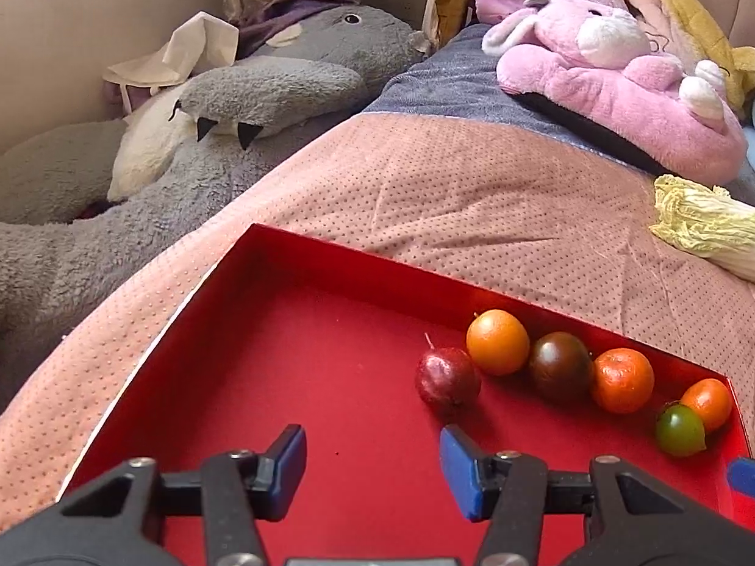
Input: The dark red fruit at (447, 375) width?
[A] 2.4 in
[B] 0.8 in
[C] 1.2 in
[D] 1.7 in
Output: C
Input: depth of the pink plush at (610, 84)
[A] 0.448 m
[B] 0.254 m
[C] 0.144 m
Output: A
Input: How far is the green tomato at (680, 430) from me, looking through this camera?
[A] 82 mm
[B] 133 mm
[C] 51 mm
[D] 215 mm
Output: D
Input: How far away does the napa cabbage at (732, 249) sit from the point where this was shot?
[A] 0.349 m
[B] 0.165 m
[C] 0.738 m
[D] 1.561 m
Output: A
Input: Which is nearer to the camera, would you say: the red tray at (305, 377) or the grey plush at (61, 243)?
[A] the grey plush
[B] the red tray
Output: B
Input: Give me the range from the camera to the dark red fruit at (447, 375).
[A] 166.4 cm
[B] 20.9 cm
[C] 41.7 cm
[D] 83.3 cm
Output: B
